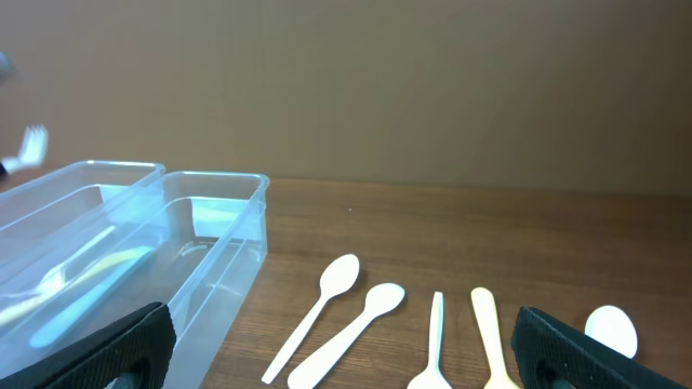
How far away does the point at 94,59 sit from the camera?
59.9 cm

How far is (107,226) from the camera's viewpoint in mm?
418

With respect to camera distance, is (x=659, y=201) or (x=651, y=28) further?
(x=659, y=201)

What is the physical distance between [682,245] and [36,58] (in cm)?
104.0

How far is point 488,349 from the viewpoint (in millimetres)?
307

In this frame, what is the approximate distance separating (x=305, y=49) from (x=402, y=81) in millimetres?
161

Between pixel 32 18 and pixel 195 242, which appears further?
pixel 32 18

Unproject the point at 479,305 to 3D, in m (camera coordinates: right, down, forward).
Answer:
(0.139, 0.114, 0.355)

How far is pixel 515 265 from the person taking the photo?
418mm

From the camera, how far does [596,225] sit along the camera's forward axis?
0.50m

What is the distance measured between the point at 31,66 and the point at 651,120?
103.9cm

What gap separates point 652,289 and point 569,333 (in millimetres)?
426

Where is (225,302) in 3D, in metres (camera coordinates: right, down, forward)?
(-0.106, 0.098, 0.315)

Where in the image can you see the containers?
(195,282)

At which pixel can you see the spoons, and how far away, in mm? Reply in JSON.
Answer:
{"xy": [328, 354], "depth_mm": 301}

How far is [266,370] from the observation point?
0.29 m

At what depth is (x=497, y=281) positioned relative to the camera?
1.285ft

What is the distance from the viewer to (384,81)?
0.56m

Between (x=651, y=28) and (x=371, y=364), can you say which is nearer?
(x=371, y=364)
